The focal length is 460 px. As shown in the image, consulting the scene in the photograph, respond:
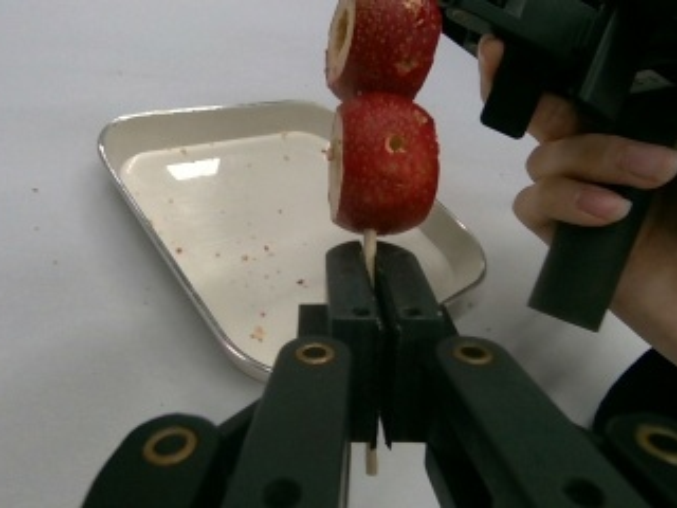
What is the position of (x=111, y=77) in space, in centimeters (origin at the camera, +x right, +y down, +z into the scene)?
(-12.9, -10.0, 25.3)

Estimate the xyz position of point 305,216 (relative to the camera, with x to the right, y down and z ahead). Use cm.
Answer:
(-1.7, -1.8, 22.9)

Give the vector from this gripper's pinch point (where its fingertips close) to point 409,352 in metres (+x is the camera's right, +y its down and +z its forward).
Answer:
(0.007, 0.009, -0.035)

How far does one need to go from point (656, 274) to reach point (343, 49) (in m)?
0.138

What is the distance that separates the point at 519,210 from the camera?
171 mm

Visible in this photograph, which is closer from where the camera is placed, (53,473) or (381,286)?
(381,286)

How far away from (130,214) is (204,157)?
5.5 cm

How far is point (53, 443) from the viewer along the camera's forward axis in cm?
12.5

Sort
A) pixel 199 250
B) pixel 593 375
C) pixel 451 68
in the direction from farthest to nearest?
pixel 451 68, pixel 593 375, pixel 199 250

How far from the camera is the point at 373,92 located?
98mm

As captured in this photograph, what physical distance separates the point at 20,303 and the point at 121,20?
235 millimetres

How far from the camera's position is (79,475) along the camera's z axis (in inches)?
4.83

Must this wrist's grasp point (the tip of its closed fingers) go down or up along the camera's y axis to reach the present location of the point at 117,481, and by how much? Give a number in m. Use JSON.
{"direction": "down", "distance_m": 0.017}

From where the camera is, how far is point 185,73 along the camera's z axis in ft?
0.937

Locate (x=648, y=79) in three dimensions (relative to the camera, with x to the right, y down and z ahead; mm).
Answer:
(97, -55, 147)

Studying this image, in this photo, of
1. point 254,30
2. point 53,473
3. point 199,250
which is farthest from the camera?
point 254,30

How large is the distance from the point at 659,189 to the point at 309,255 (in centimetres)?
13.7

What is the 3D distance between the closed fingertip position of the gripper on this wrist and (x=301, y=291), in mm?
84

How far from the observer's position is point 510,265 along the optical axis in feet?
0.893

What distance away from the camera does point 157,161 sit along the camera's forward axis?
216 mm

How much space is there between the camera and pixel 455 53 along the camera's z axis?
1.736 ft

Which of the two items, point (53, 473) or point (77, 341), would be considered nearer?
point (53, 473)

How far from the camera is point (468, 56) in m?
0.539

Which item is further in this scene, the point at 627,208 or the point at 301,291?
the point at 301,291

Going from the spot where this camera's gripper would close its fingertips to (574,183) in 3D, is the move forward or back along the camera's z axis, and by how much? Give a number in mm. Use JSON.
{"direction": "forward", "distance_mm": 37}

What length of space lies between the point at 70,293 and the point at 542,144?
6.93 inches

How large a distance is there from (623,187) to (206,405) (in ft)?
0.497
